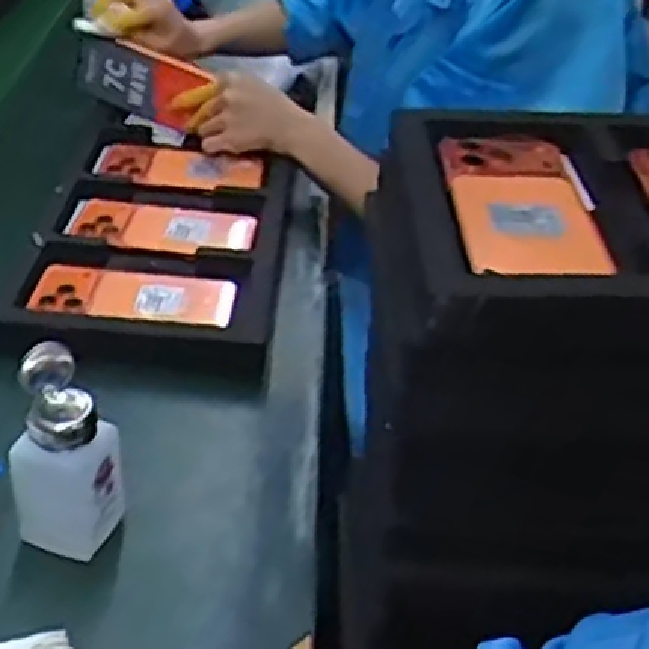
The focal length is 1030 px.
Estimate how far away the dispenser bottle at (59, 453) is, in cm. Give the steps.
Opposite edges: (53, 341), (74, 560)
Real size parallel to the image plane ≈ 13.4 cm
Size in pixels = √((74 − 53)² + (560 − 341)²) = 220 px
Distance = focal length × real size ÷ size in pixels = 1030 × 13.4 ÷ 220 = 62.7 cm
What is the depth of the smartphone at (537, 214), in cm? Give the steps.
Opposite edges: (439, 142), (615, 272)
Real size parallel to the image plane ≈ 12.5 cm
Size in pixels = √((615 − 439)² + (272 − 142)²) = 219 px
Distance = focal length × real size ÷ size in pixels = 1030 × 12.5 ÷ 219 = 58.8 cm
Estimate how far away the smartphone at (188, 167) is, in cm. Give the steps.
Opposite edges: (96, 160), (262, 177)
Real size parallel to the image plane ≈ 17.1 cm
Size in pixels = √((262 − 96)² + (177 − 160)²) = 167 px
Distance = focal length × real size ÷ size in pixels = 1030 × 17.1 ÷ 167 = 105.5 cm
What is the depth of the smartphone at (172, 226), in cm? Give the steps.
Opposite edges: (69, 218), (254, 238)
Real size parallel to the image plane ≈ 17.1 cm
Size in pixels = √((254 − 69)² + (238 − 218)²) = 186 px
Distance = focal length × real size ÷ size in pixels = 1030 × 17.1 ÷ 186 = 94.7 cm
